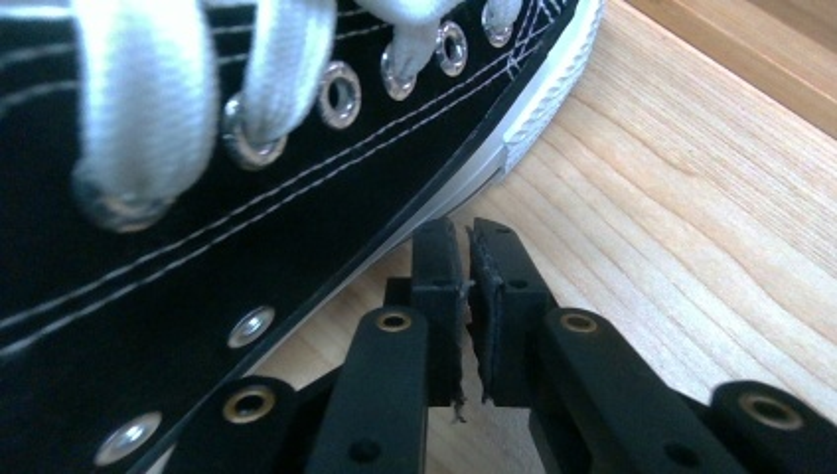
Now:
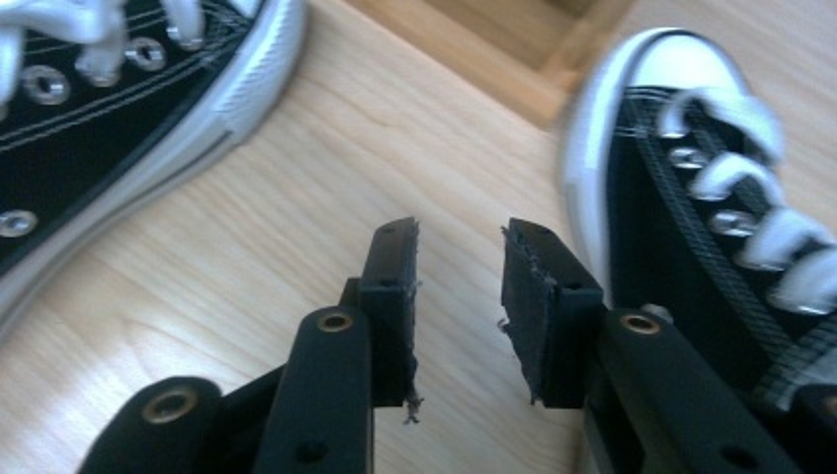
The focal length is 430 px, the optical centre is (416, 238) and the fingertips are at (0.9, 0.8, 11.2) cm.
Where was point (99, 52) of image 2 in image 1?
[412, 42]
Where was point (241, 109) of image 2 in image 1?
[527, 140]
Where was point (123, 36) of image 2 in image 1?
[442, 17]
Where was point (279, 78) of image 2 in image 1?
[565, 96]
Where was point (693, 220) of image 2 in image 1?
out of view
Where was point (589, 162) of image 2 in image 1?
out of view
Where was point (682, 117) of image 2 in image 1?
out of view
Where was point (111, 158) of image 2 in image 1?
[380, 216]
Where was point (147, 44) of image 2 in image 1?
[456, 33]
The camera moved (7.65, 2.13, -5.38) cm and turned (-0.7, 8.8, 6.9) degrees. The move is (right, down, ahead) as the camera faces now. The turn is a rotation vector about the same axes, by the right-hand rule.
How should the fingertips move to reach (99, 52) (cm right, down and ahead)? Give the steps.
In image 1: (412, 42)
Lens distortion: small
With the camera's turn undone = (412, 42) rotated by (0.7, -8.8, -6.9) degrees = (321, 38)
Disparity in x = 321 - 99 = 222 px
Pixels from centre = 321 - 416 = -95 px
Depth = (focal length * move right - pixels from centre * move ahead) / disparity = (430 * 7.65 - (-95) * (-5.38)) / 222 = (3289.5 - 511.1) / 222 = 2778.4 / 222 = 12.5 cm
Right of the camera = (x - centre x) * depth / focal length = (99 - 416) * 12.5 / 430 = -9.2 cm
Down from the camera = (y - centre y) * depth / focal length = (52 - 238) * 12.5 / 430 = -5.4 cm
Offset = (right, down, depth) - fingertips = (-9.2, -5.4, 12.5) - (0.9, 0.8, 11.2) = (-10.1, -6.2, 1.3) cm
Between the fingers? no
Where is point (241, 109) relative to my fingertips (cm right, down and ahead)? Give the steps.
In image 1: (527, 140)
Lens distortion: small
With the camera's turn undone = (527, 140) rotated by (0.7, -8.8, -6.9) degrees = (447, 129)
Disparity in x = 447 - 241 = 206 px
Pixels from centre = 447 - 416 = 31 px
Depth = (focal length * move right - pixels from centre * move ahead) / disparity = (430 * 7.65 - 31 * (-5.38)) / 206 = (3289.5 - (-166.78)) / 206 = 3456.28 / 206 = 16.8 cm
Right of the camera = (x - centre x) * depth / focal length = (241 - 416) * 16.8 / 430 = -6.8 cm
Down from the camera = (y - centre y) * depth / focal length = (109 - 238) * 16.8 / 430 = -5.0 cm
Offset = (right, down, depth) - fingertips = (-6.8, -5.0, 16.8) - (0.9, 0.8, 11.2) = (-7.7, -5.8, 5.6) cm
Between the fingers? no
